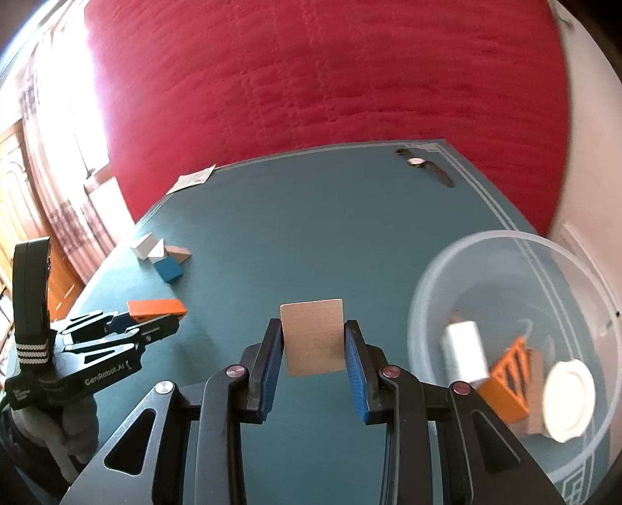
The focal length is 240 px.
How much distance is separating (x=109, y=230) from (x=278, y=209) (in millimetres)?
2033

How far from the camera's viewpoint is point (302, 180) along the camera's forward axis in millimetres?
426

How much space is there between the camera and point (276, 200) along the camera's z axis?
38.4cm

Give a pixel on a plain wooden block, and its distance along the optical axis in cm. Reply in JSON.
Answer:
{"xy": [313, 342], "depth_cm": 11.5}

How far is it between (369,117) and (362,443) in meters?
0.62

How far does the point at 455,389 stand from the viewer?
2.55 inches

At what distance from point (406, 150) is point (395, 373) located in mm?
472

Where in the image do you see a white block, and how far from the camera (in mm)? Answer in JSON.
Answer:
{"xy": [464, 351], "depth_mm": 122}

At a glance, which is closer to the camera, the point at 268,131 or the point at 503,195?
the point at 503,195

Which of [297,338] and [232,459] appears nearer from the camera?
[232,459]

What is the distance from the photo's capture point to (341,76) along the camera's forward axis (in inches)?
17.58

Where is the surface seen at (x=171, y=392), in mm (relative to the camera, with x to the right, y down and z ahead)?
(-47, 44, 62)

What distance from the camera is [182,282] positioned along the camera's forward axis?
0.910 ft

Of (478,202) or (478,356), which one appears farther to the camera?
(478,202)

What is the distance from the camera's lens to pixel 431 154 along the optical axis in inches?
16.80

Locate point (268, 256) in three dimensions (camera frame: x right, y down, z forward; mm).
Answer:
(-50, -8, 278)

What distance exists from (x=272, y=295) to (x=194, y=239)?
0.661 feet

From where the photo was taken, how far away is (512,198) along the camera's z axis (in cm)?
52.4

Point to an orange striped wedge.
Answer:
(509, 384)

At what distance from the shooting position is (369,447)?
117 mm

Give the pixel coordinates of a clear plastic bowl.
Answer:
(505, 253)
